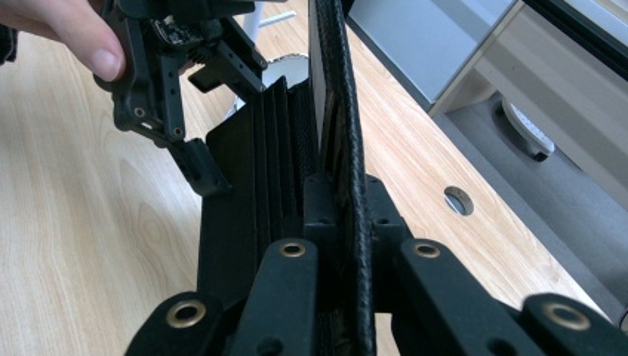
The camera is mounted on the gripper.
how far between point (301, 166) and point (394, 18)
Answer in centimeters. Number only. 164.5
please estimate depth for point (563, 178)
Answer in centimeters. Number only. 163.1
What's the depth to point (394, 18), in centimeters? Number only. 155.0
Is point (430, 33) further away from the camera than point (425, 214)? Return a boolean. True
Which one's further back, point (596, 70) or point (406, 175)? point (596, 70)
